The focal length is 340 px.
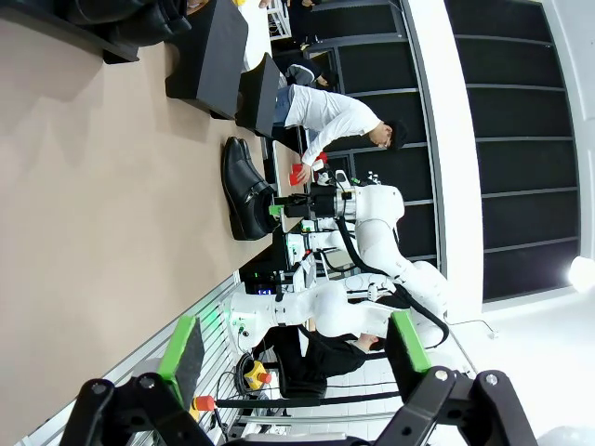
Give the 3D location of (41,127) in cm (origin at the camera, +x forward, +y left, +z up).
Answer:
(26.7, 26.4, 10.4)

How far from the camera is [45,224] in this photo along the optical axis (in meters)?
0.273

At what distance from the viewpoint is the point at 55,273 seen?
0.281m

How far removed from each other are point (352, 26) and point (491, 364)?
4533 millimetres

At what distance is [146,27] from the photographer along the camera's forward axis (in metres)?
0.274

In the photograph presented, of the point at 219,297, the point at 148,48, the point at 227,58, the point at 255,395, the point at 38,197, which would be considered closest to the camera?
the point at 38,197

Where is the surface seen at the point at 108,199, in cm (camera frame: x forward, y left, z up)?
(38.3, 24.0, 3.7)

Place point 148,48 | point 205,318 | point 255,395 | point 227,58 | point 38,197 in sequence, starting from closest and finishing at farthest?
1. point 38,197
2. point 148,48
3. point 227,58
4. point 205,318
5. point 255,395

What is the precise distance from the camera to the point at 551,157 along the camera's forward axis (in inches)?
139.44

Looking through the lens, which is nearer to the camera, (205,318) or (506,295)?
(205,318)

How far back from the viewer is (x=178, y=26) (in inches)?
11.14

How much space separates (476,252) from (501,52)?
2.695m

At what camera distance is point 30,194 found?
25.4 cm

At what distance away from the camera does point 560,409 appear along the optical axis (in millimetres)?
1988

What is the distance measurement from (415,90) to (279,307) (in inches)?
155.14

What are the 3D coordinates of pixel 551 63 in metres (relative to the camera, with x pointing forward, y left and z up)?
(3.271, -3.503, 2.261)

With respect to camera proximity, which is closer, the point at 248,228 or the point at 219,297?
the point at 248,228

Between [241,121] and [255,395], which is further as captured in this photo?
[255,395]

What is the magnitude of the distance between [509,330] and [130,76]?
174.19 inches

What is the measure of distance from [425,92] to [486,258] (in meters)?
2.305

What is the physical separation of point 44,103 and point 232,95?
19.51 inches

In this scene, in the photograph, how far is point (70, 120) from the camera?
1.024ft

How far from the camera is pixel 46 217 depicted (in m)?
0.275
